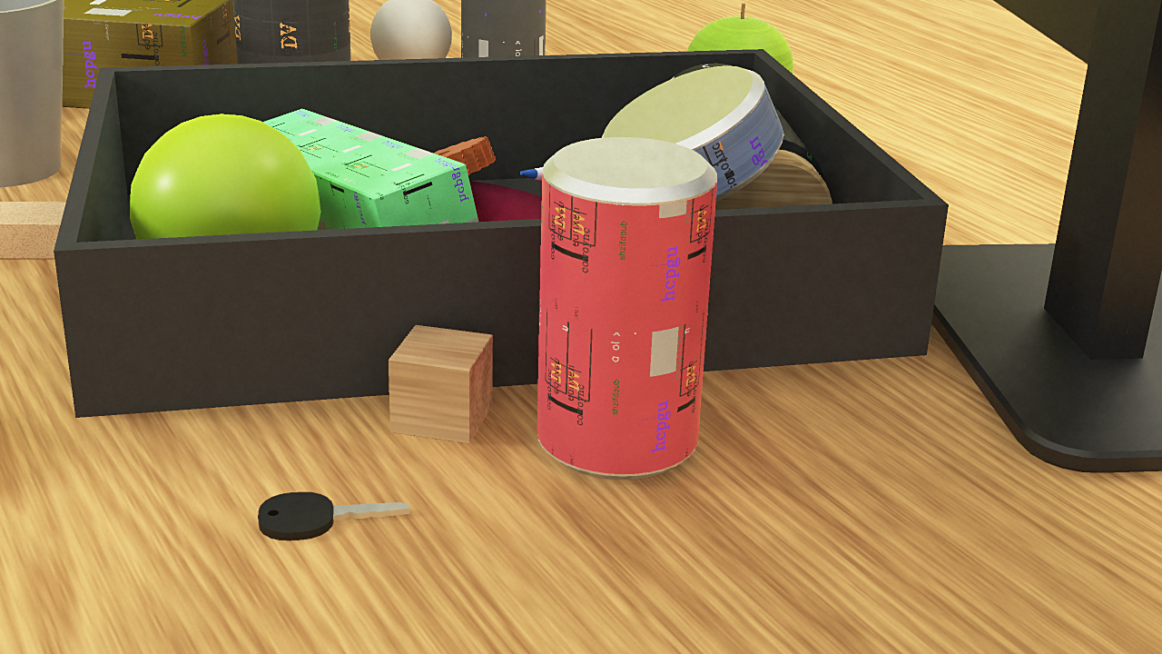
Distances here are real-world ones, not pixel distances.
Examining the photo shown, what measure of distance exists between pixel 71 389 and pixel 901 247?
369mm

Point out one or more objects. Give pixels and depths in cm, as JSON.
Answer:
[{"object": "ball", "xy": [410, 30], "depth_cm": 104.7}, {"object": "can", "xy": [624, 304], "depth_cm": 55.5}]

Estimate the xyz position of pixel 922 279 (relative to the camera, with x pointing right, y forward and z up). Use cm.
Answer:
(15.5, 68.2, 2.2)

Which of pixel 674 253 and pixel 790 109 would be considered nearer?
pixel 674 253

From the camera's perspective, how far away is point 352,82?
84.4 cm

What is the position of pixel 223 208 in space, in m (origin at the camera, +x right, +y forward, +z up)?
(-0.153, 0.641, 0.051)

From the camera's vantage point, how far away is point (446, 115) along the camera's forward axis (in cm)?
86.4

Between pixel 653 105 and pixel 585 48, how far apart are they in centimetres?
45.2

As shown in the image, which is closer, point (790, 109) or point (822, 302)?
point (822, 302)

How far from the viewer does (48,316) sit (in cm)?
70.9

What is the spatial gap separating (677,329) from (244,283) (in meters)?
0.18

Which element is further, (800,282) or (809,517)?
(800,282)

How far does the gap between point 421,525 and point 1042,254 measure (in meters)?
0.40

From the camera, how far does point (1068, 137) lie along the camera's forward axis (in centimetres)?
100.3

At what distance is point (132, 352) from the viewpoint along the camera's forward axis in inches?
24.26

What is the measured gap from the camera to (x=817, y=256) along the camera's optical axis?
66.5cm

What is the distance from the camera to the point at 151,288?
1.988ft

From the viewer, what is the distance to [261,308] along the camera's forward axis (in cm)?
62.0
